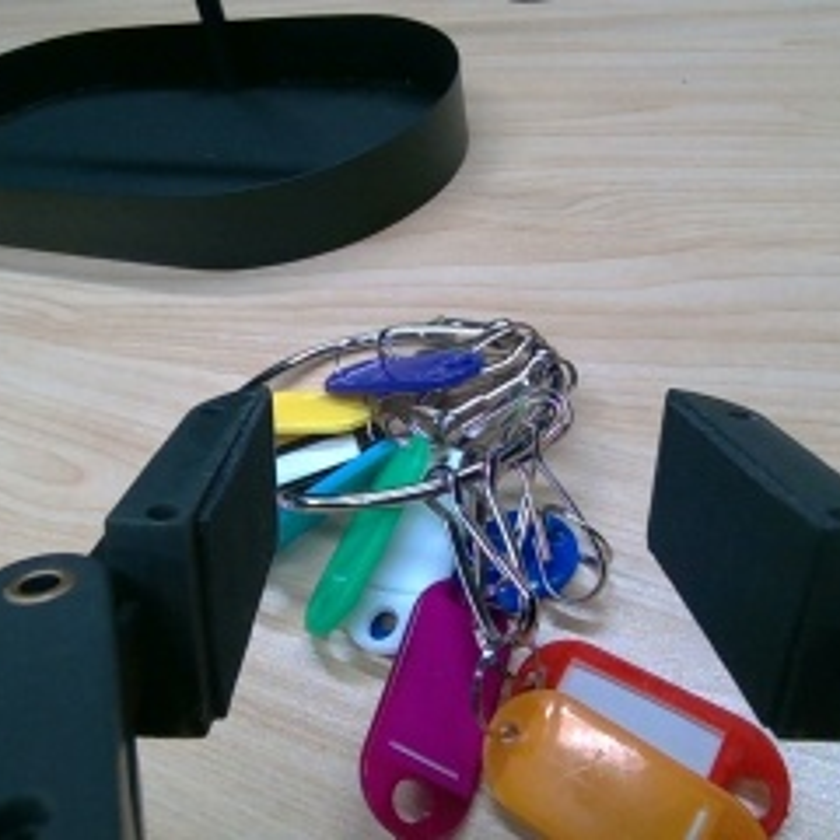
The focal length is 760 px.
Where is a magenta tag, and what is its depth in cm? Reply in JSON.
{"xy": [425, 743], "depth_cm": 13.0}
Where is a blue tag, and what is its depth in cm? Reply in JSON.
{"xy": [428, 372], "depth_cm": 19.1}
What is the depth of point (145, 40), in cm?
39.7
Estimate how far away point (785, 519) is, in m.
0.07
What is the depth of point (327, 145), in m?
0.33
